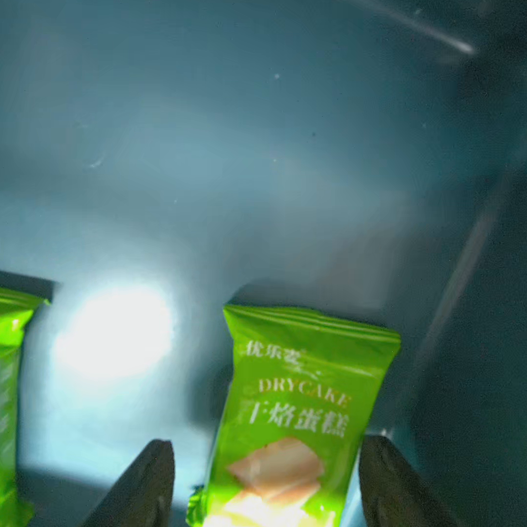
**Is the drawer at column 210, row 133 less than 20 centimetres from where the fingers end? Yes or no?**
yes

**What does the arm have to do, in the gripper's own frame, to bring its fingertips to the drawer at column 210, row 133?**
1.2 centimetres to the left, 7.5 centimetres up, 4.0 centimetres forward

